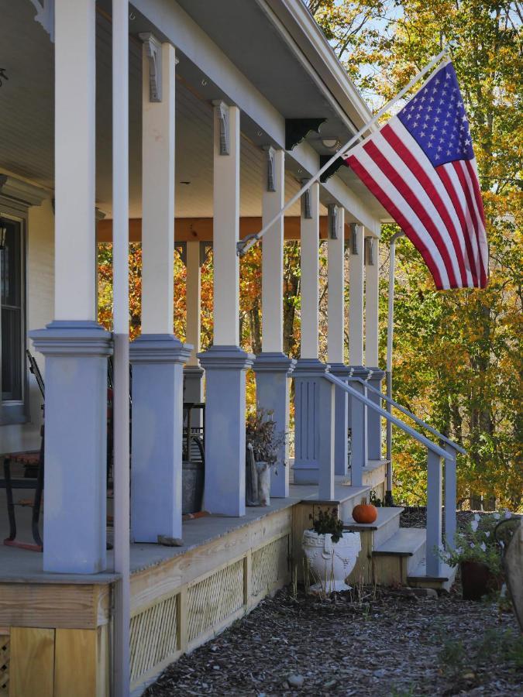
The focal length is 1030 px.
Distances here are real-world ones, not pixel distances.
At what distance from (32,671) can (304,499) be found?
12.8 ft

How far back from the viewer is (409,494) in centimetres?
2258

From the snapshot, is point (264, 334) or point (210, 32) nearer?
point (210, 32)

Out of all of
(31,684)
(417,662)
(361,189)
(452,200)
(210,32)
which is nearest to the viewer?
(31,684)

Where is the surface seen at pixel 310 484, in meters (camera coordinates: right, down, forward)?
(0.43, 1.18, 8.98)

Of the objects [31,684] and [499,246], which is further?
[499,246]

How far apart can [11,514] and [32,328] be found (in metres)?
5.31

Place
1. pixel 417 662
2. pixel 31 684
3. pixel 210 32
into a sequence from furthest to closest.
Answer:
pixel 210 32, pixel 417 662, pixel 31 684

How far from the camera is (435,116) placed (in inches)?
280

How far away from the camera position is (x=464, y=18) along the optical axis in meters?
18.4

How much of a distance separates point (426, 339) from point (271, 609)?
1322 cm

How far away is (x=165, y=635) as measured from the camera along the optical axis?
16.5 ft

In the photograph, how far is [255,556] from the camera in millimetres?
6777

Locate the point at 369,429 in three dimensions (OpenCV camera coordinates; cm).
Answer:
(129, 97, 1232)

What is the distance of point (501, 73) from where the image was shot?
18.0 metres

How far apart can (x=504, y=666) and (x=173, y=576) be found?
5.33 feet

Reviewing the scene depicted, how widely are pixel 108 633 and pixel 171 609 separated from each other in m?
0.97

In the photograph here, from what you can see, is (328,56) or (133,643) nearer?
(133,643)

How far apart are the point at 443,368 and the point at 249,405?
17.7 ft

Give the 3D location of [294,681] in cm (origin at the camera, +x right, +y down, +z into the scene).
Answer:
(16, 159, 491)

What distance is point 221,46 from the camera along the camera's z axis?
6.46m

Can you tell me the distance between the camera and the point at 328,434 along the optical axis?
779 cm

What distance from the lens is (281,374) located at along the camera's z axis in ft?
26.1
